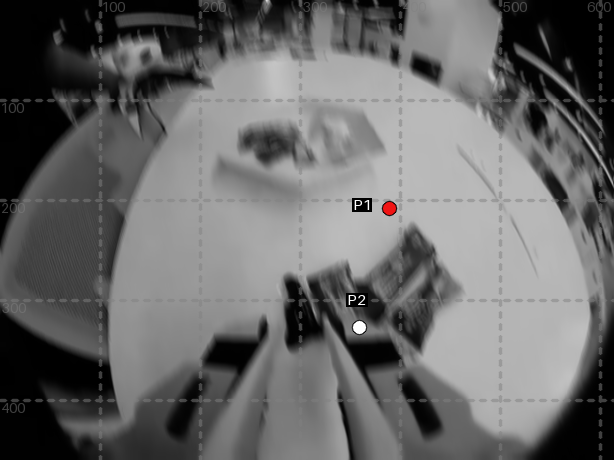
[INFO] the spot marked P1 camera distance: 20.3 cm
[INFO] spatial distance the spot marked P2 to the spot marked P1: 14.7 cm
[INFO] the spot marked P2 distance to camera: 9.2 cm
